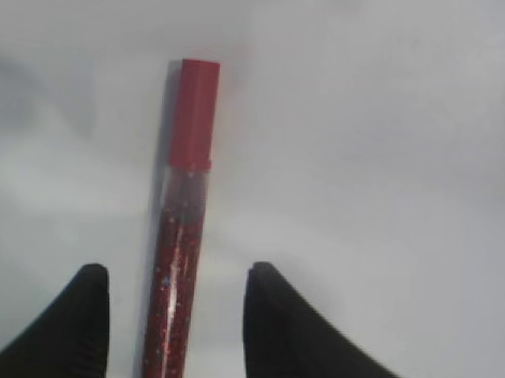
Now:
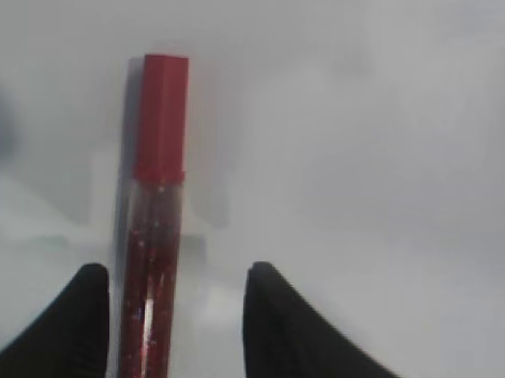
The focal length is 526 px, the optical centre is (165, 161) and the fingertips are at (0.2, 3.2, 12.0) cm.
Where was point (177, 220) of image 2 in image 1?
[203, 201]
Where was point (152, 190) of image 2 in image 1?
[183, 175]
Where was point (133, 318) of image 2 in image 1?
[163, 282]
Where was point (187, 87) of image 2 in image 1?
[217, 89]
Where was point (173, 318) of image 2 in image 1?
[196, 284]
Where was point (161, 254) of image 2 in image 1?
[187, 230]
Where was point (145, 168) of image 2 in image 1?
[178, 157]
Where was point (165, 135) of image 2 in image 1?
[196, 128]
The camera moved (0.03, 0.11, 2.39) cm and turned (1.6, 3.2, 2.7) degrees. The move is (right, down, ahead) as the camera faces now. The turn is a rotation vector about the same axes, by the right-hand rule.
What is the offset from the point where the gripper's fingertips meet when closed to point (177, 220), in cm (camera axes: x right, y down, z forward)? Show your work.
Match in image 1: (203, 201)
Lens distortion: small
With the camera's turn undone = (203, 201) rotated by (-1.6, -3.2, -2.7) degrees = (176, 215)
Shift in y = 215 − 220 = -5 px, too small to triangulate
Depth by eye ≈ 14.2 cm
Right of the camera = (x − centre x) × depth / focal length = (177 − 165) × 14.2 / 526 = 0.3 cm
Down from the camera = (y − centre y) × depth / focal length = (220 − 161) × 14.2 / 526 = 1.6 cm
Offset = (right, down, depth) − fingertips = (0.3, 1.6, 14.2) − (0.2, 3.2, 12.0) = (0.1, -1.6, 2.2) cm
If I closed now, would that point be between the fingertips? no
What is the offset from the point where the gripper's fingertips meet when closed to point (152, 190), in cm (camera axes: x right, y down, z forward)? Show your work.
Match in image 1: (183, 175)
Lens distortion: small
With the camera's turn undone = (183, 175) rotated by (-1.6, -3.2, -2.7) degrees = (155, 190)
Shift in x = 155 − 152 = 3 px, too small to triangulate
Depth by eye ≈ 13.7 cm
Right of the camera = (x − centre x) × depth / focal length = (152 − 165) × 13.7 / 526 = -0.3 cm
Down from the camera = (y − centre y) × depth / focal length = (190 − 161) × 13.7 / 526 = 0.8 cm
Offset = (right, down, depth) − fingertips = (-0.3, 0.8, 13.7) − (0.2, 3.2, 12.0) = (-0.5, -2.4, 1.7) cm
If I closed now, would that point be between the fingertips? no
